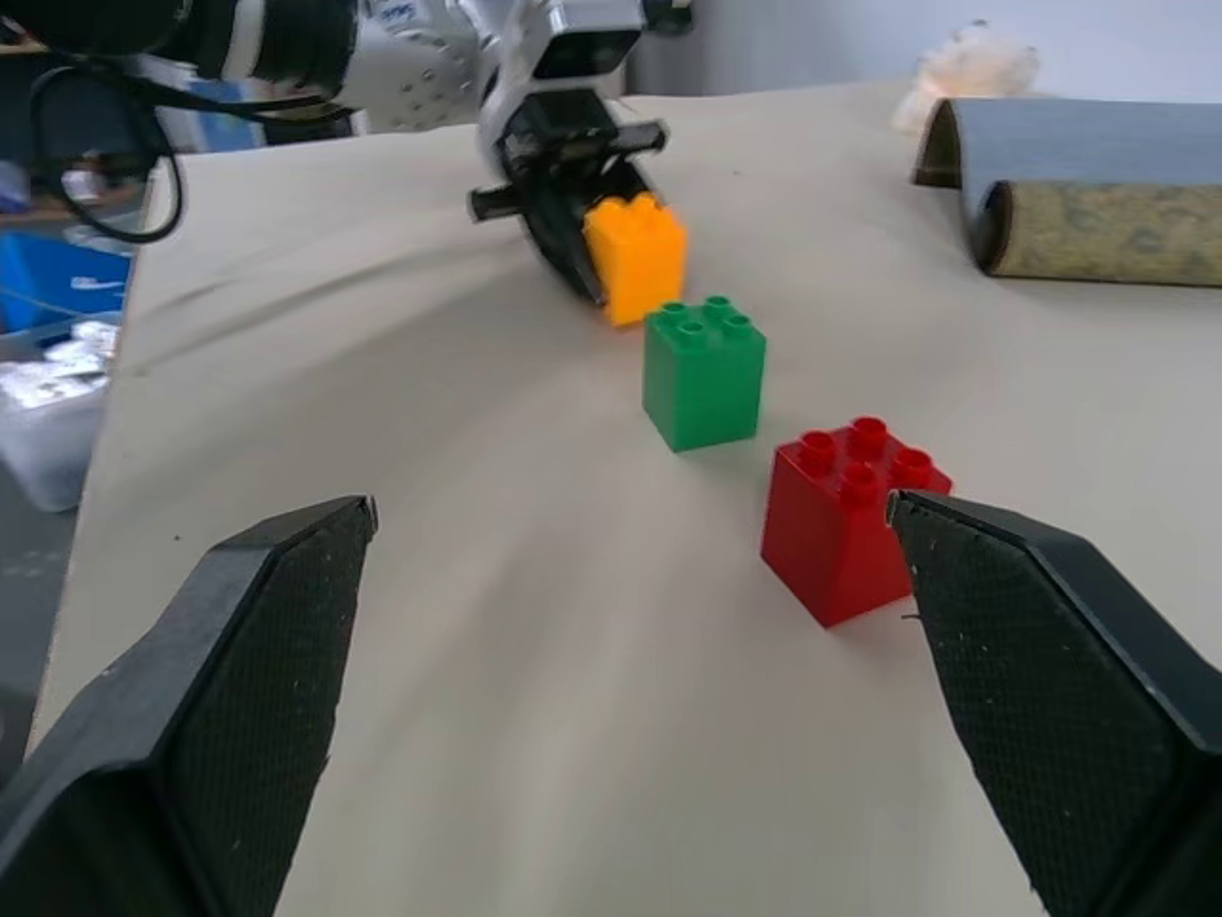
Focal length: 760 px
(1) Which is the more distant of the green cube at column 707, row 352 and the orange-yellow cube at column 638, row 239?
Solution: orange-yellow cube
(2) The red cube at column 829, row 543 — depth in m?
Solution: 0.179
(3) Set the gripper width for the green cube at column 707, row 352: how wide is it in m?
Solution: 0.040
